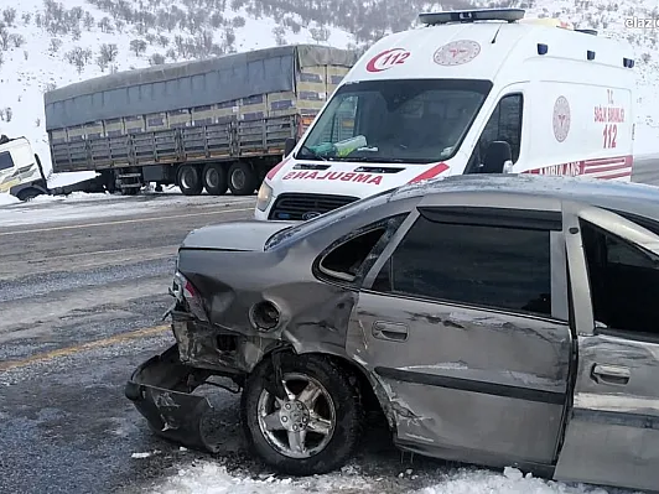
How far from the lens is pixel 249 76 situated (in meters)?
20.5

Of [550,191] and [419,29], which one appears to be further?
[419,29]

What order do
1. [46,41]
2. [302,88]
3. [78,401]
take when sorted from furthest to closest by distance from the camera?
[46,41], [302,88], [78,401]

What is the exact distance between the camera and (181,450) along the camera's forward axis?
4265 mm

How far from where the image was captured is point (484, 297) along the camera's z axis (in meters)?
3.56

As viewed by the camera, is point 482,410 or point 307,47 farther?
point 307,47

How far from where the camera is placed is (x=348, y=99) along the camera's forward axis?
791 centimetres

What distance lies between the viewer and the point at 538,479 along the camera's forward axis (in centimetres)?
365

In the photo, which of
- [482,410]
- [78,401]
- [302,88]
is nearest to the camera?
[482,410]

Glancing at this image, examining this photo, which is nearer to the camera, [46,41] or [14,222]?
[14,222]

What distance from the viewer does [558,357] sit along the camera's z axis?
3.38 metres

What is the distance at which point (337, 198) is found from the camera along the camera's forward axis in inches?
254

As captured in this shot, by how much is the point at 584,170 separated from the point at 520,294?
21.1 feet

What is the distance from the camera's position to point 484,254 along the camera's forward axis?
11.9ft

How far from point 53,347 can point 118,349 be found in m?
0.53

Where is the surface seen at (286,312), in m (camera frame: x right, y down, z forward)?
(-0.21, 0.32, 3.88)

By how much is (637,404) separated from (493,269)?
2.64 ft

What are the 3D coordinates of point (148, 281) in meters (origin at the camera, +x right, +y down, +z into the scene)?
(-1.97, 0.38, 8.62)

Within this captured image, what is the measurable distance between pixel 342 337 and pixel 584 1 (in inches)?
3076

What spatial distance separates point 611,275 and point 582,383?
48cm

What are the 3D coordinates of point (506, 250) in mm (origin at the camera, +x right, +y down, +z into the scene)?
(784, 16, 3591)

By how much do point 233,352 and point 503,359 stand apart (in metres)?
1.36

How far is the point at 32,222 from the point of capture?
14.9 m
